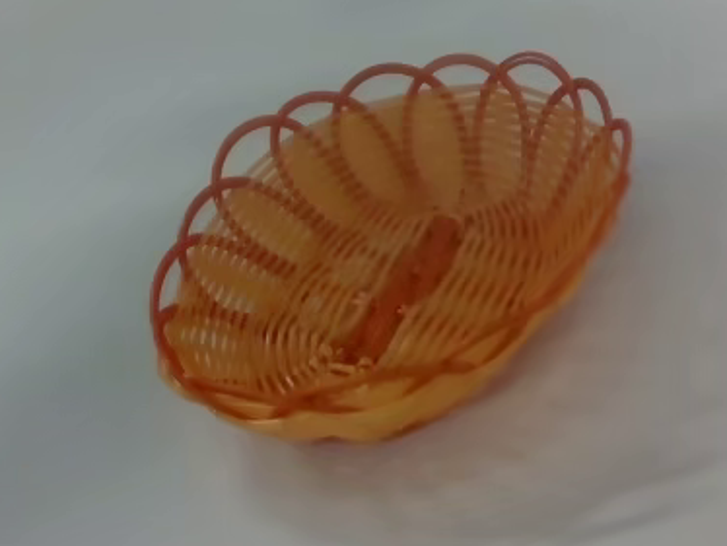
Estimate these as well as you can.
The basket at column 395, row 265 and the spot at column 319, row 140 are six centimetres apart.
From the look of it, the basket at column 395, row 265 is forty-one centimetres from the camera.
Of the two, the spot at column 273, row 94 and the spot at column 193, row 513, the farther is the spot at column 273, row 94.
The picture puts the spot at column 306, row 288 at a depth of forty-one centimetres.
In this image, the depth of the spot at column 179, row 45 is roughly sixty centimetres.
